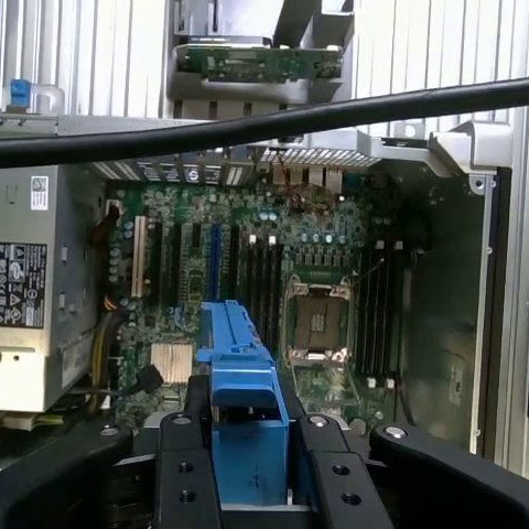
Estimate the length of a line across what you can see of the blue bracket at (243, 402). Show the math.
Real span ≈ 1.8 cm
Edges: (216, 407), (282, 397)
Span in pixels = √((282 - 216)² + (407 - 397)²) = 67 px
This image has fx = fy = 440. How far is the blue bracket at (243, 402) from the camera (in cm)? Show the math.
Depth = focal length · real span / span in pixels = 440 · 1.8 / 67 = 11.8 cm
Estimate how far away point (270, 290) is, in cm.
47.5
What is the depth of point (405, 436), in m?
0.101
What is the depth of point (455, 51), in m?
0.491
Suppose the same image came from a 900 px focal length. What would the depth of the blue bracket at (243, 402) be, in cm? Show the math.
Depth = focal length · real span / span in pixels = 900 · 1.8 / 67 = 24.2 cm
